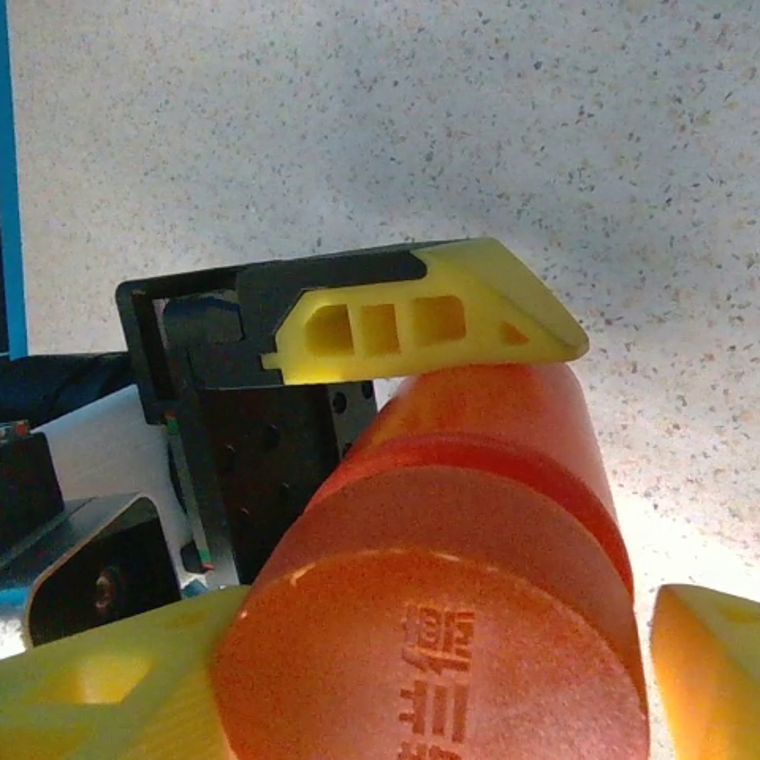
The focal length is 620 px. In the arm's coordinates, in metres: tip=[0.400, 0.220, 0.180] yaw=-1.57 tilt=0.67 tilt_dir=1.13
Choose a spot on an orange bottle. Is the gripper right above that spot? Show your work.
Orange bottle: at (439, 613)
Where the gripper would land: (459, 616)
Offset right in the image: about 0.013 m, after correcting for the viewing angle (in raw pixels, the point is left of the landing spot)
Offset up in the image: about 0.015 m
Image right, in the arm's axes = (cos(yaw), sin(yaw)) = (cos(-1.57), sin(-1.57)) = (0.001, -1.000)
Image up, in the arm's axes = (-sin(yaw), cos(yaw)) = (1.000, 0.001)
Move = offset right * image right + offset up * image up = 0.013 * (0.001, -1.000) + 0.015 * (1.000, 0.001) = (0.015, -0.013) m
Goal = tip + move = (0.400, 0.220) + (0.015, -0.013) = (0.415, 0.207) m
Distance to move = sqrt(0.015^2 + (-0.013)^2) = 0.01985 m
Lined up (within 0.02 m)? 0.01985 < 0.02, so yes
